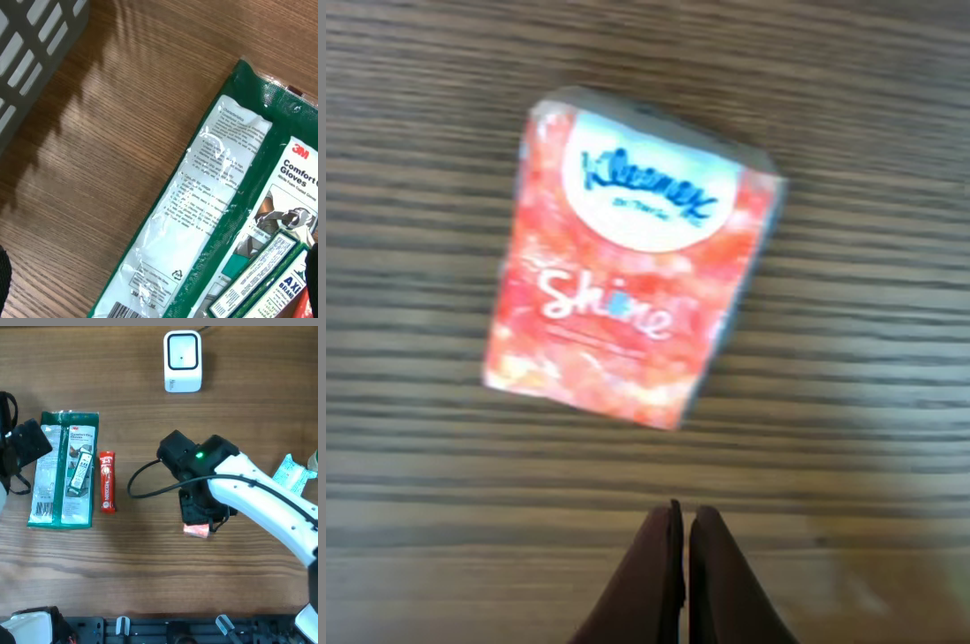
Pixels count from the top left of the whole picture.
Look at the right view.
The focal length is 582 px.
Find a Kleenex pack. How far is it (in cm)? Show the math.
Location: (631, 268)
Edges: (593, 410), (664, 115)
Span in pixels = √((664 - 593)² + (410 - 115)²) = 303 px
Physical span ≈ 7.4 cm
Depth = focal length · physical span / span in pixels = 582 · 7.4 / 303 = 14.2 cm
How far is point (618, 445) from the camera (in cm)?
19.3
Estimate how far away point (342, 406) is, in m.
0.176
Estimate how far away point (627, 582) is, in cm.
6.7
